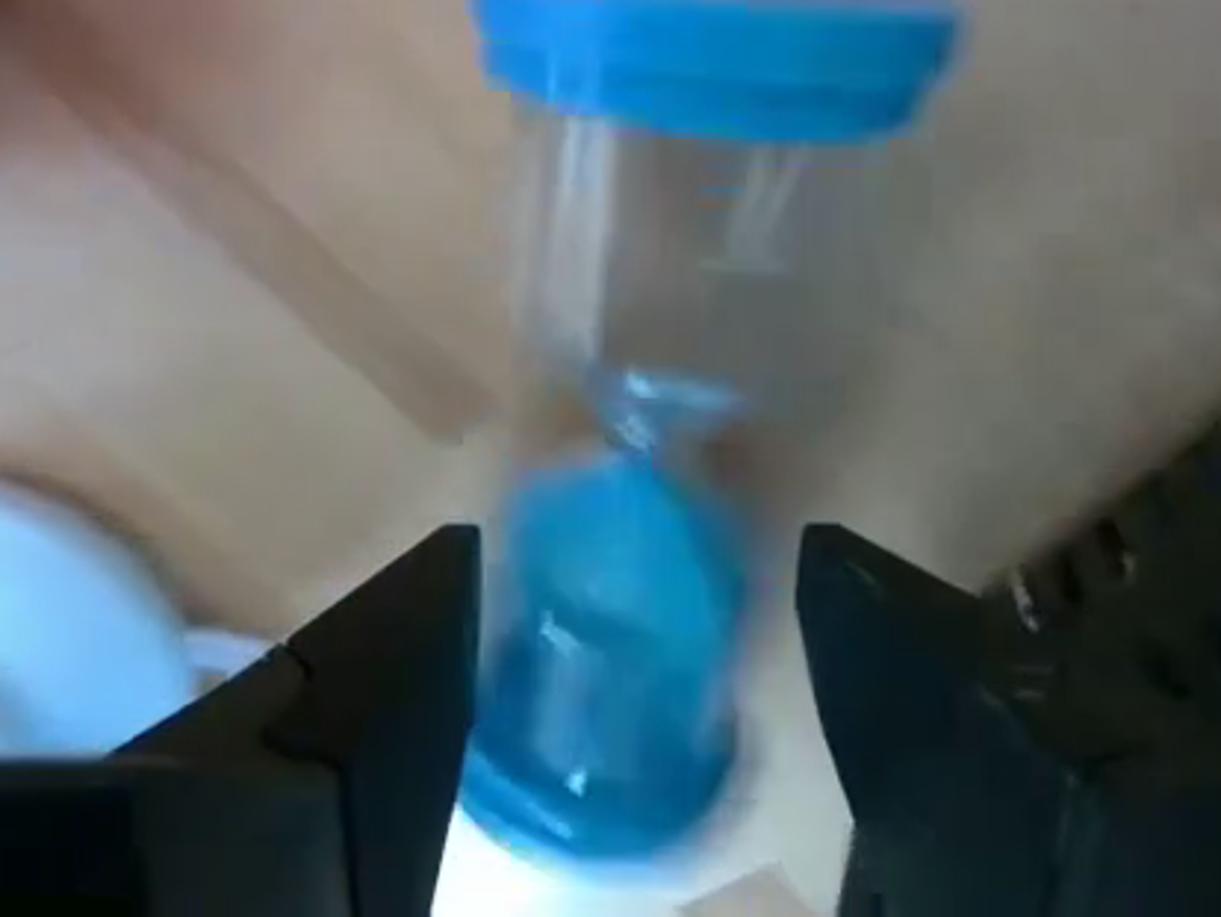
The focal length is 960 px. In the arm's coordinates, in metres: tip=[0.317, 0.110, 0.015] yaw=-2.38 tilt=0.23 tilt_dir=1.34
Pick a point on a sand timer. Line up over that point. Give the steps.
Sand timer: pixel (650, 387)
Going straight down, the gripper lands at: (657, 547)
Error right in the image ~ -0.002 m
Error up in the image ~ 0.012 m
Image right, in the arm's axes = (cos(yaw), sin(yaw)) = (cos(-2.38), sin(-2.38)) = (-0.724, -0.690)
Image up, in the arm's axes = (-sin(yaw), cos(yaw)) = (0.690, -0.724)
Move = error right * image right + error up * image up = -0.002 * (-0.724, -0.690) + 0.012 * (0.690, -0.724) = (0.010, -0.007) m
Goal = tip + move = (0.317, 0.110) + (0.010, -0.007) = (0.327, 0.103) m
Length of the move = sqrt(0.010**2 + (-0.007)**2) = 0.012 m
Lined up before the move (within 0.02 m)? 0.012 < 0.02, so yes
